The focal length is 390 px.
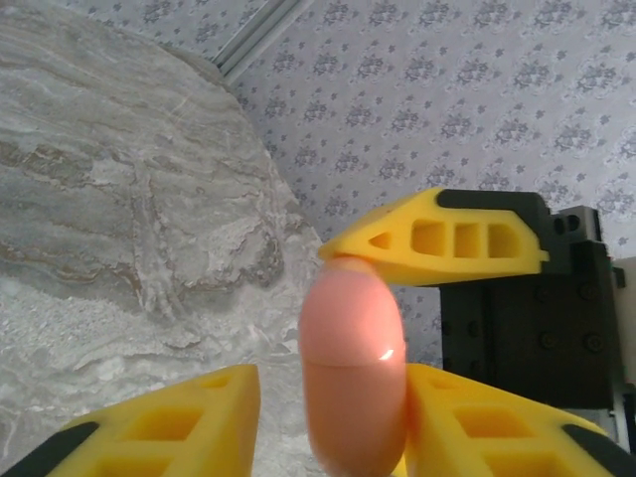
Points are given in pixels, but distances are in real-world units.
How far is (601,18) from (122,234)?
0.703 meters

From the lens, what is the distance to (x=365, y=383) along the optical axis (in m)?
0.073

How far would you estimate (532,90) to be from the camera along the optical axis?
608 mm

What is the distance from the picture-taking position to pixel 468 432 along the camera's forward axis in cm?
6.9

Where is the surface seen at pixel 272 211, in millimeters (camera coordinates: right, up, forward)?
(-70, 44, 632)

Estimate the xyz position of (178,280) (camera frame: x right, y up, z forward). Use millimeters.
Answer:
(-143, -44, 405)

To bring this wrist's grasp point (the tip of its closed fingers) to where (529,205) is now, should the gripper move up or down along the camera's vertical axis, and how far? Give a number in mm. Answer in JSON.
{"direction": "up", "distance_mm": 45}

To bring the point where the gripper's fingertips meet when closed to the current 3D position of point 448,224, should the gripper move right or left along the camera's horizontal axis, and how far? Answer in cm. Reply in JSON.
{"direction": "right", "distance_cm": 3.9}

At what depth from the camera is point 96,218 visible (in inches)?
14.31

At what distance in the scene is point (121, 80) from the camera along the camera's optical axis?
19.38 inches

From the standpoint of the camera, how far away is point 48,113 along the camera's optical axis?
378 mm

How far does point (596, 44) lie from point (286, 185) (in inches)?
20.67

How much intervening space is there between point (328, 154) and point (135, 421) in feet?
2.375

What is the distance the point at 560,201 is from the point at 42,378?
695 mm

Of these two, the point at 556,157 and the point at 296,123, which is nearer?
the point at 556,157

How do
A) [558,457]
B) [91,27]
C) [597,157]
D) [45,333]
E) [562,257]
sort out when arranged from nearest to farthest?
[558,457], [562,257], [45,333], [91,27], [597,157]

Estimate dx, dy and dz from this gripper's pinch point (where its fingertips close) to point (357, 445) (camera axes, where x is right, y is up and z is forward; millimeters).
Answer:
(6, -5, -19)

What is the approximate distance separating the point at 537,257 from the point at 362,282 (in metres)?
0.071

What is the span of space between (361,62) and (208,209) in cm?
41.2

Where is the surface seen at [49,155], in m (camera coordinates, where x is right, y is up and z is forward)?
(-0.246, 0.077, 0.356)

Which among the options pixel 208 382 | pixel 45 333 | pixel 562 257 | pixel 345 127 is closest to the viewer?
pixel 208 382

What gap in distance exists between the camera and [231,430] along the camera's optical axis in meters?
0.066

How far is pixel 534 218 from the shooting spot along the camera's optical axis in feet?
0.403

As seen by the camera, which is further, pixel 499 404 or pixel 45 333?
pixel 45 333

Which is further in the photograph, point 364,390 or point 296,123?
point 296,123

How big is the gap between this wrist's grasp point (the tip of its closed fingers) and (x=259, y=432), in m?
0.343

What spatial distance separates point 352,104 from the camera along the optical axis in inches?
28.59
